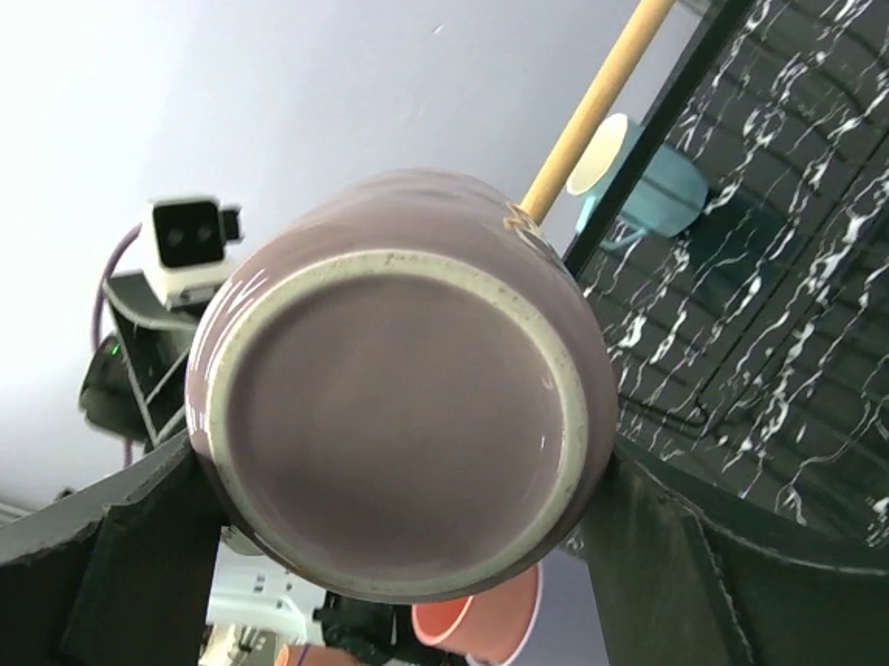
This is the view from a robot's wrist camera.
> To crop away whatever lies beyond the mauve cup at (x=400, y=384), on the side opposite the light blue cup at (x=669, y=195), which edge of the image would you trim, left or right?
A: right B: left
B
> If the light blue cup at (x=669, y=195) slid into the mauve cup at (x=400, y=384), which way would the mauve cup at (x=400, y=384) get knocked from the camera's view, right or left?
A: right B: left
B
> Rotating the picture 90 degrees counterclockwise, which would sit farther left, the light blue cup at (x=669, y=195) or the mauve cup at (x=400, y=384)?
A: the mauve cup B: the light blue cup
B
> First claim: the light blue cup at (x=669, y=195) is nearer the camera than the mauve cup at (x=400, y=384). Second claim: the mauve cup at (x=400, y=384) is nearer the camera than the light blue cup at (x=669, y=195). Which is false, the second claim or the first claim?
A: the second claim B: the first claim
B
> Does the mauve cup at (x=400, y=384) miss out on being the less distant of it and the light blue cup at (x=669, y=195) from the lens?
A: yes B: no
B
